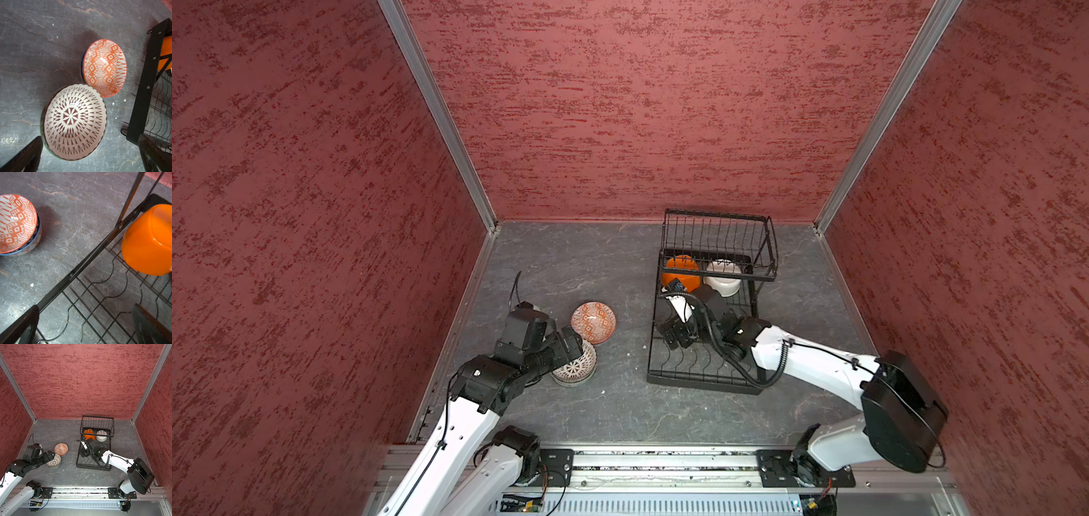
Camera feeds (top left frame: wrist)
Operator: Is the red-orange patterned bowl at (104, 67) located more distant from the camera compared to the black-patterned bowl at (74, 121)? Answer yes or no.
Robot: Yes
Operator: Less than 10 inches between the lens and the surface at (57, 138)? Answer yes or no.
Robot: Yes
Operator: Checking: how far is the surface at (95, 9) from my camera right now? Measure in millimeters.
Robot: 290 millimeters
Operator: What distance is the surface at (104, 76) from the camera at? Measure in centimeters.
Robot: 25.9 centimeters
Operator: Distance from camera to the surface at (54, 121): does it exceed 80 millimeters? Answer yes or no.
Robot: Yes
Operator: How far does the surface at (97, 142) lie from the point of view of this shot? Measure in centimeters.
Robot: 17.5 centimeters
